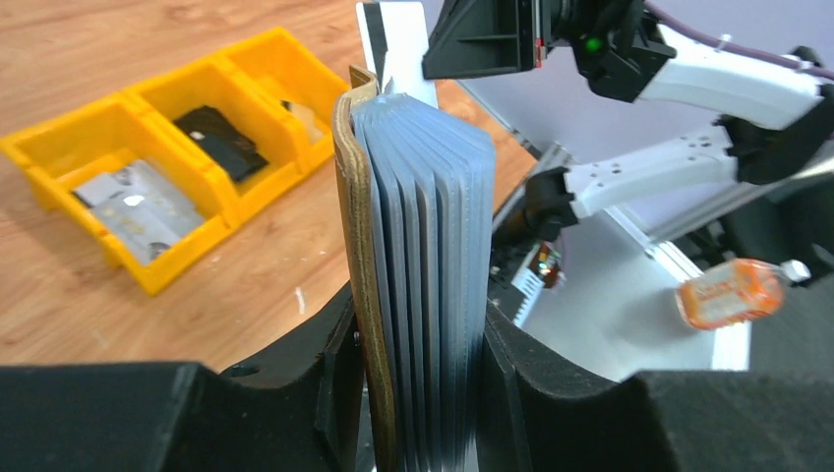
Input: Set the gripper width for the yellow three-compartment tray: how wide is it?
Output: around 19cm
Input: Which one's nearer, the holder or the yellow three-compartment tray?
Output: the holder
Input: What's the depth of the grey card in this frame?
Output: around 47cm
